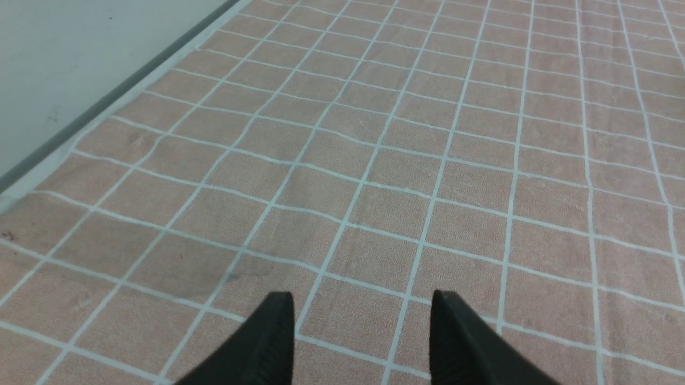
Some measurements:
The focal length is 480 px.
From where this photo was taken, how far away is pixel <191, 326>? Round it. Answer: 23 cm
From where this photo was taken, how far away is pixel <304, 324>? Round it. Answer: 23 cm
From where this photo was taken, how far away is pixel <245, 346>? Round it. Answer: 9 cm
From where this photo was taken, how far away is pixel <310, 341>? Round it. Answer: 22 cm
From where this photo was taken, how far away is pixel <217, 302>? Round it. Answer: 24 cm
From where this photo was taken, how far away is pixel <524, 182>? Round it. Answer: 31 cm
